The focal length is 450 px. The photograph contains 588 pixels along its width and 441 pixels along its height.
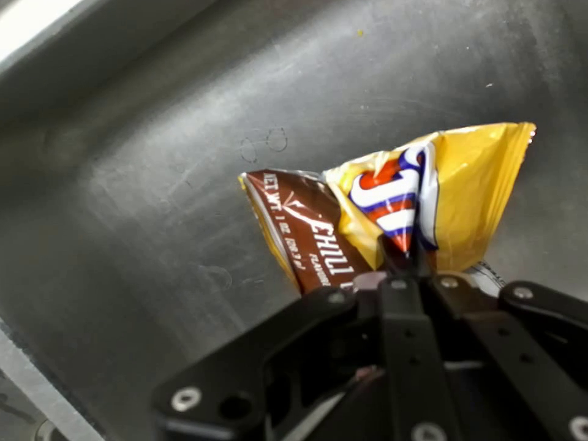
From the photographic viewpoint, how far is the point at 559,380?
0.080 metres

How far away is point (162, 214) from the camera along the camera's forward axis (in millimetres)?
353

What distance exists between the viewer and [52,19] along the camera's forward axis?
7.62 inches

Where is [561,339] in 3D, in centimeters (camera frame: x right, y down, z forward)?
(6.6, 2.9, 10.7)

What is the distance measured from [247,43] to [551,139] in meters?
0.212

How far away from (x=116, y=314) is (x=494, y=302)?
0.280m

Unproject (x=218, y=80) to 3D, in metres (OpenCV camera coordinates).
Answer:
(-0.051, -0.096, 0.310)

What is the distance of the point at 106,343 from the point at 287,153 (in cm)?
17.9

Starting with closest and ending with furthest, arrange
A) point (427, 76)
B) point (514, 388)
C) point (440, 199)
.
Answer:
point (514, 388) < point (440, 199) < point (427, 76)

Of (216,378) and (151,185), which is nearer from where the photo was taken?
(216,378)

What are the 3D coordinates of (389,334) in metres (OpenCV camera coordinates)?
(0.021, 0.025, 0.097)

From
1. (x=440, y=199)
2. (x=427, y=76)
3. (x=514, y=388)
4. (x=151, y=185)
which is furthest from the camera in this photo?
(x=151, y=185)

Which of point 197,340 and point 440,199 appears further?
point 197,340

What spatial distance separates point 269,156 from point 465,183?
0.199 m

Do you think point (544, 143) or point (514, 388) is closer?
point (514, 388)

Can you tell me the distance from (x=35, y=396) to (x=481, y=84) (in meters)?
0.332

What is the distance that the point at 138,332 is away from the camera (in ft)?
1.111

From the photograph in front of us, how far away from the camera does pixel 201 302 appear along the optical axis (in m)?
0.378

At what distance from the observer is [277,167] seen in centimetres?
32.7

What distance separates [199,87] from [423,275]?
9.18 inches

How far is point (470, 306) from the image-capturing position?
0.373ft

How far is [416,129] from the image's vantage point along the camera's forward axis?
303mm

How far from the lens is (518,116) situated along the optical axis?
0.290 metres
